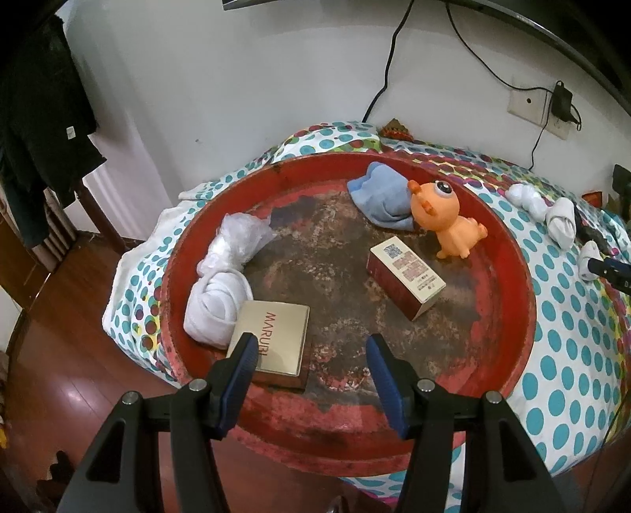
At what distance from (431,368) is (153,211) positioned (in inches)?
43.56

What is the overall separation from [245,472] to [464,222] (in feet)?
2.82

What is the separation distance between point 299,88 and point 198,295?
1.495ft

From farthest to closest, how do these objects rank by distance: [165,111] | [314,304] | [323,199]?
[165,111], [323,199], [314,304]

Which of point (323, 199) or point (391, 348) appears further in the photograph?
point (323, 199)

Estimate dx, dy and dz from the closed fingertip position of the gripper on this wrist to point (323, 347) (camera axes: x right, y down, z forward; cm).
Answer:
(0.9, 2.0, 4.0)

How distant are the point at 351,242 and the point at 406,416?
186mm

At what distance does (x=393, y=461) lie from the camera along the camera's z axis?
3.43 inches

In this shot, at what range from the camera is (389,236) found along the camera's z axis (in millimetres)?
235

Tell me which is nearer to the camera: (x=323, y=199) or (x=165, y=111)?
(x=323, y=199)

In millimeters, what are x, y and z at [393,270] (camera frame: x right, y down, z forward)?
(61, -2, 173)

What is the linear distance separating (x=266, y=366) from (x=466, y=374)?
143 mm

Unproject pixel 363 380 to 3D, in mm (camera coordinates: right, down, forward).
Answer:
(36, 74, 153)

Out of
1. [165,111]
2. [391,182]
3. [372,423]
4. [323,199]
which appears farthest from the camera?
[165,111]

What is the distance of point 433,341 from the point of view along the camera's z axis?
16.3cm

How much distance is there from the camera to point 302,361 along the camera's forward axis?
0.13 m

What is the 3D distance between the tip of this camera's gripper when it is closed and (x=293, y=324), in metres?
0.01

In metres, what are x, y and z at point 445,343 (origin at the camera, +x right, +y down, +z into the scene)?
(0.103, 0.054, 0.160)

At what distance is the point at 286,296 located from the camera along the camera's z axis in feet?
0.66

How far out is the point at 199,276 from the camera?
0.20 m

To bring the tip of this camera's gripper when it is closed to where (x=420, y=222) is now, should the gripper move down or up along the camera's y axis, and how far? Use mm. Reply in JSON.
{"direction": "up", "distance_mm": 79}

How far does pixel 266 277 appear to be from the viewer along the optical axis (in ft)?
0.71

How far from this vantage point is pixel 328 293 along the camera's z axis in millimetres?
200

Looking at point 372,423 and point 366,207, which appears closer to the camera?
point 372,423

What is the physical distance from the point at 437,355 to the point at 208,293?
170 mm

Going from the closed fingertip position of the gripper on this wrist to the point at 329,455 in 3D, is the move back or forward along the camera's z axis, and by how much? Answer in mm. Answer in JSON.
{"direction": "back", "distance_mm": 32}

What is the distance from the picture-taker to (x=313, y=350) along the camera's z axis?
6.71 inches
